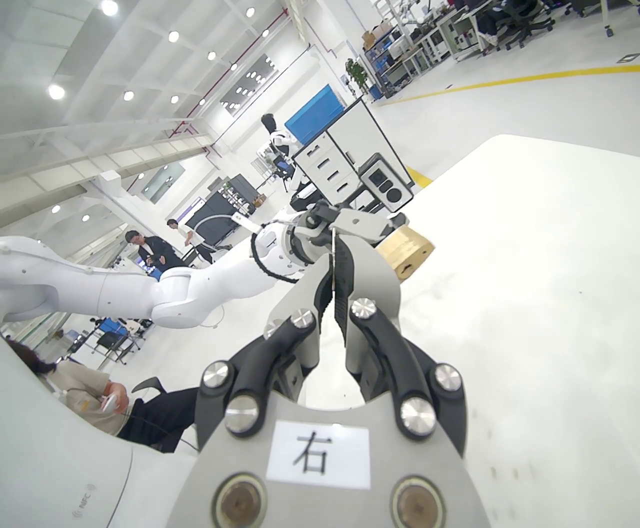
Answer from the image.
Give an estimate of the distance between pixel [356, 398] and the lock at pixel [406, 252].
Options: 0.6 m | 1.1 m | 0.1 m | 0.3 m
0.3 m
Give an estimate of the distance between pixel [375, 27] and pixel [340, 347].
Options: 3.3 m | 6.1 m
6.1 m
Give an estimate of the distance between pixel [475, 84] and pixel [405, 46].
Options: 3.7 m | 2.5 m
2.5 m
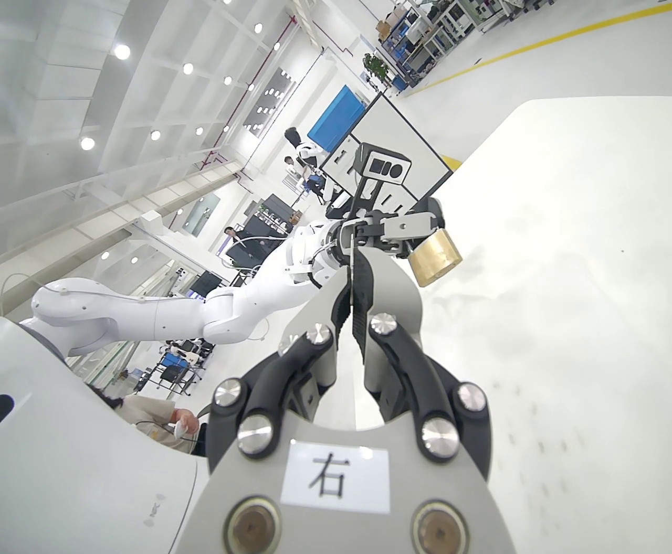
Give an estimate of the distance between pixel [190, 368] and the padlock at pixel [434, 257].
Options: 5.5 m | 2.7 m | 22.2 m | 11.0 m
5.5 m
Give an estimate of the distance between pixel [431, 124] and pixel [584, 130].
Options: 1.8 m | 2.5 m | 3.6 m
3.6 m
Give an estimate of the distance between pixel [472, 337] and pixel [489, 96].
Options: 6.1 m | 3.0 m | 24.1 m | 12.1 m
3.0 m
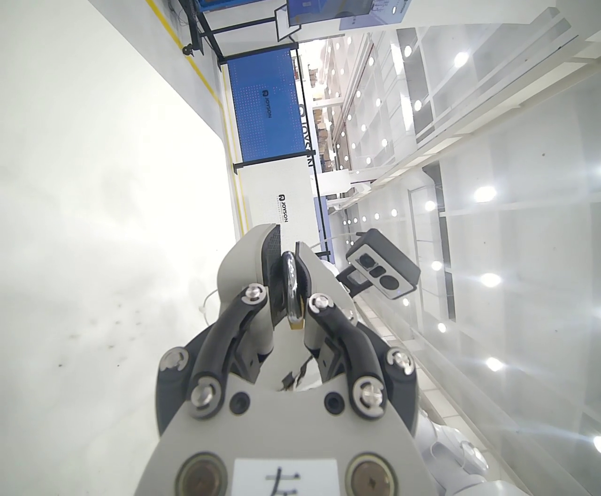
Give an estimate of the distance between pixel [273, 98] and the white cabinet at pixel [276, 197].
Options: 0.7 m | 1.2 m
1.2 m
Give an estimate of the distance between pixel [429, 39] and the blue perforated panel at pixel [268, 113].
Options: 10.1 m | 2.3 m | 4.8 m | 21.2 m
4.8 m
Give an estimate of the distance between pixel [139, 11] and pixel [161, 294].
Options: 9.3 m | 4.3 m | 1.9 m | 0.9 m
1.9 m
